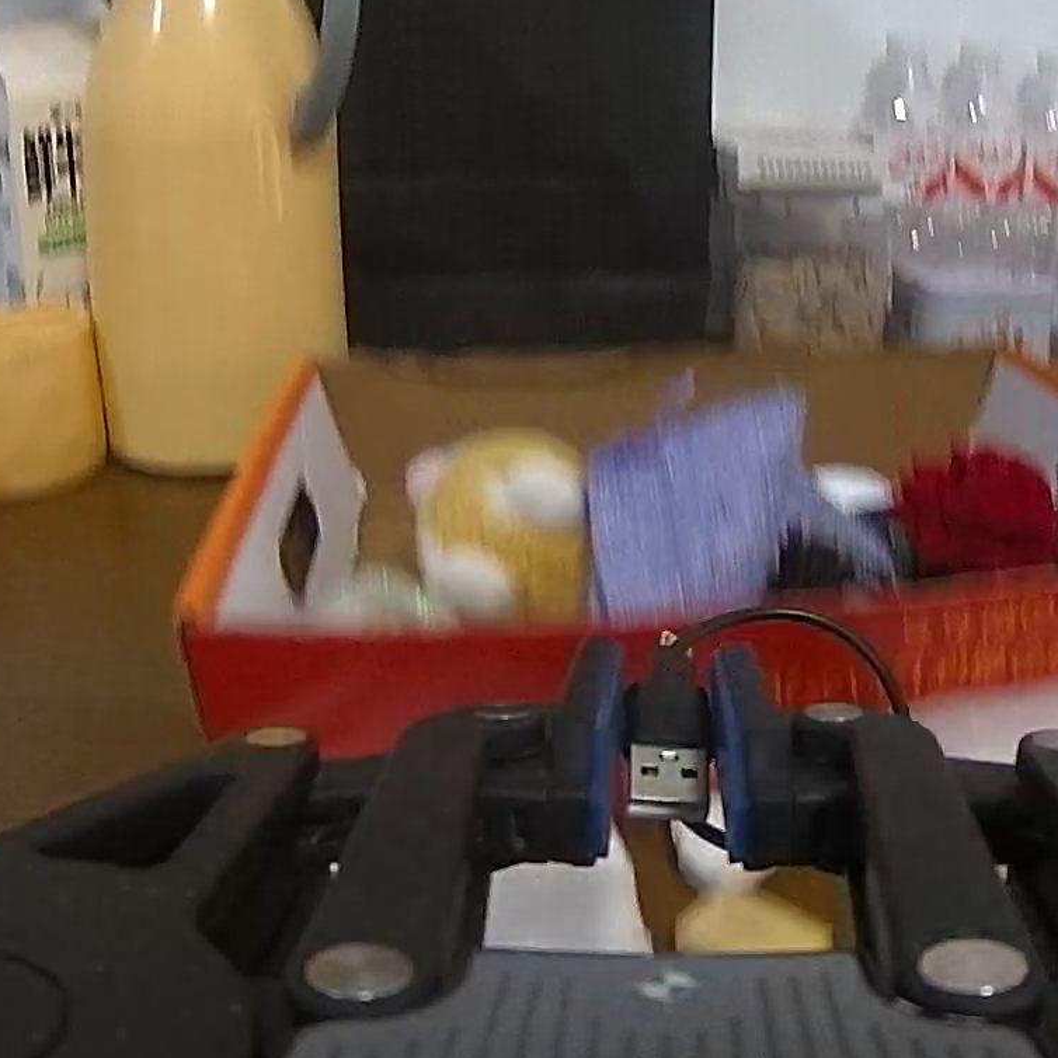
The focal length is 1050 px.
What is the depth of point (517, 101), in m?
0.608
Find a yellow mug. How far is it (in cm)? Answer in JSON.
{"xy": [2, 416], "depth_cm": 43.6}
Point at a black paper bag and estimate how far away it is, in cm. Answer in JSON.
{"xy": [524, 118], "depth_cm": 61.2}
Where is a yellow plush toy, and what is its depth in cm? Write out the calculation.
Position in the image: (493, 498)
Edges: (415, 531), (585, 522)
Span in the image = √((585 − 415)² + (531 − 522)²) = 170 px
True span ≈ 5.1 cm
Distance from the camera = focal length × true span ÷ span in the image = 1050 × 5.1 ÷ 170 = 31.5 cm
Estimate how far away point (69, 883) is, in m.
0.061
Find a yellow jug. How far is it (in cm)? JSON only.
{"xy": [212, 188], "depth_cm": 45.4}
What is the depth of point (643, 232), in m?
0.640
